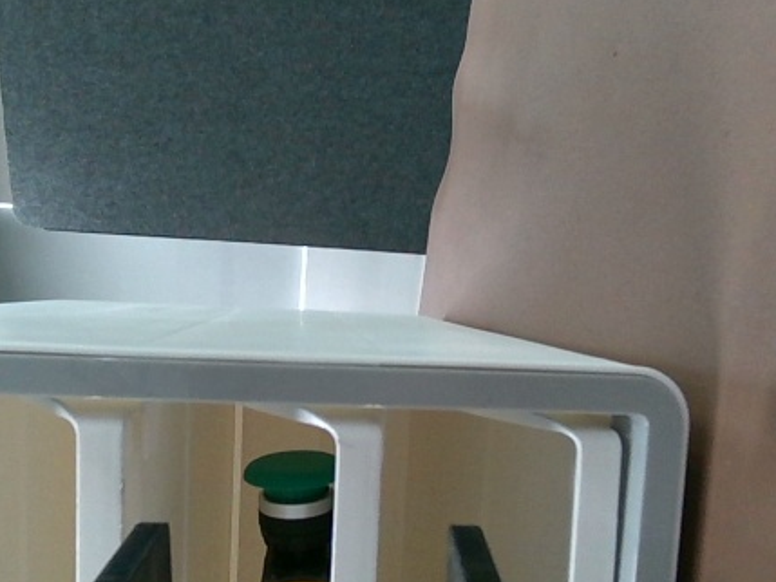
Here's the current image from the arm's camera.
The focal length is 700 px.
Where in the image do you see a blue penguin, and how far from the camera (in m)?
Not in the image
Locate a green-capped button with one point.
<286, 543>
